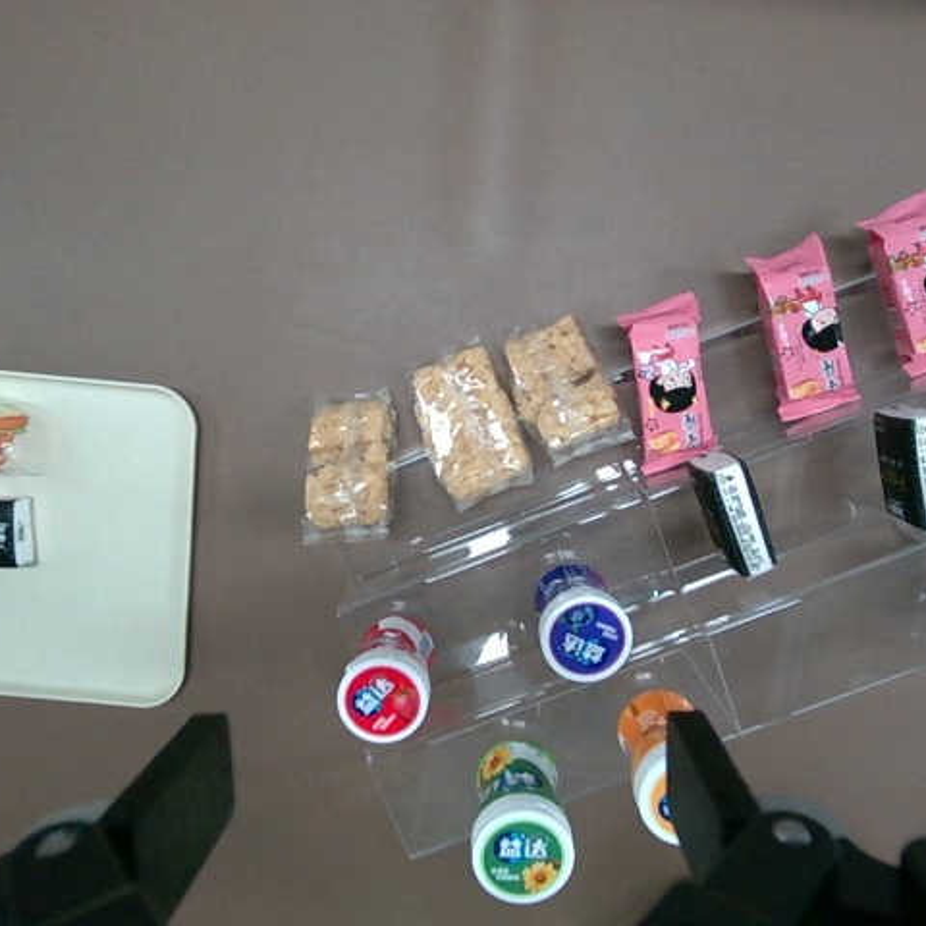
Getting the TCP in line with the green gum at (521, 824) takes 0.7 in to the right and 6.5 in down.
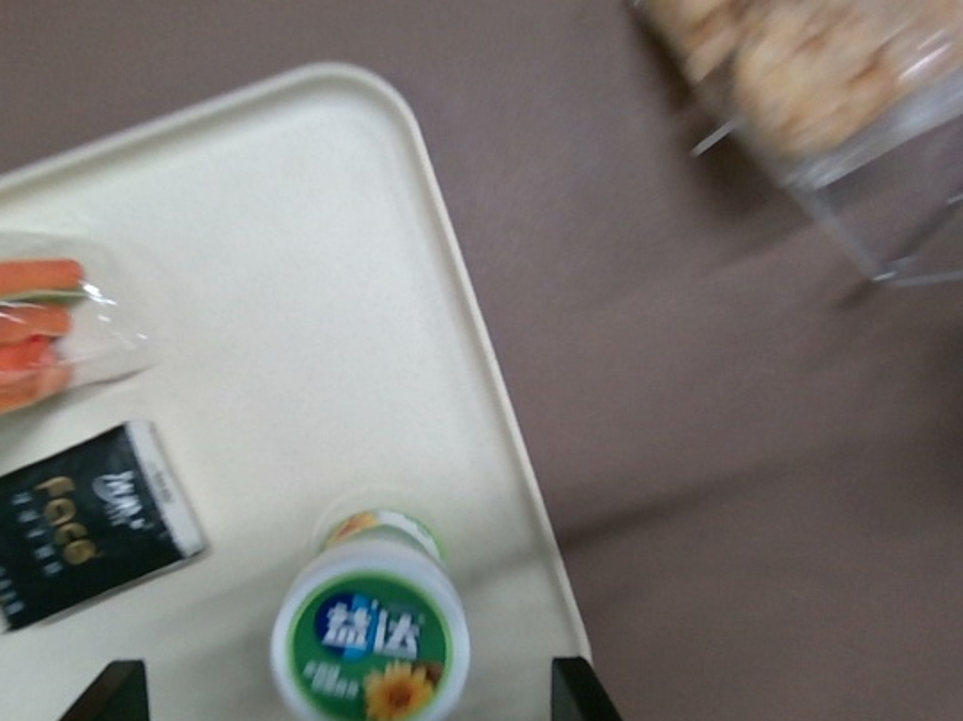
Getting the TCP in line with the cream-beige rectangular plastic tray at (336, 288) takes 0.6 in to the left and 3.6 in up.
